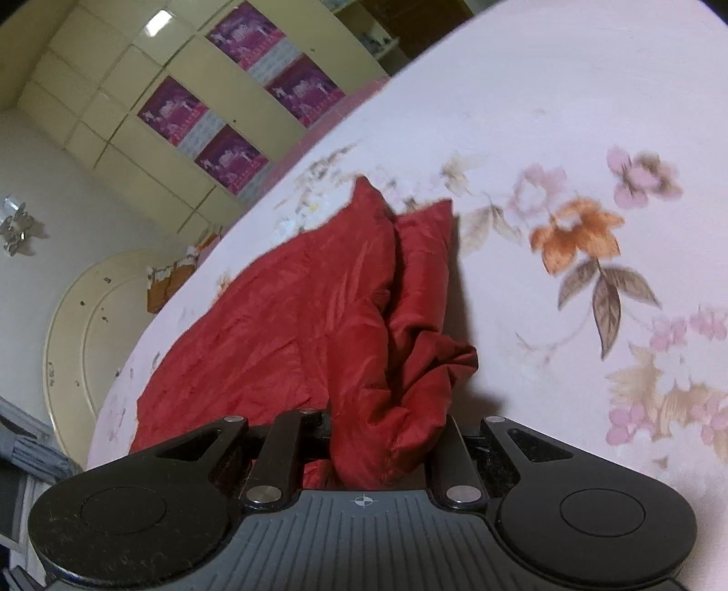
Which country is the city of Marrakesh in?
Marrakesh is in Morocco.
The bedsheet seen at 569,136 is how far from the camera?
About 0.23 m
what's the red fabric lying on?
A white floral sheet
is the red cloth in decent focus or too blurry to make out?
Decent focus, folds are visible
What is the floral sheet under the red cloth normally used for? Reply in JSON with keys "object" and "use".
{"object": "floral sheet", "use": "covering a bed"}
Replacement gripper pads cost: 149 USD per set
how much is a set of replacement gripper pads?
A set of replacement gripper pads costs 149 USD.
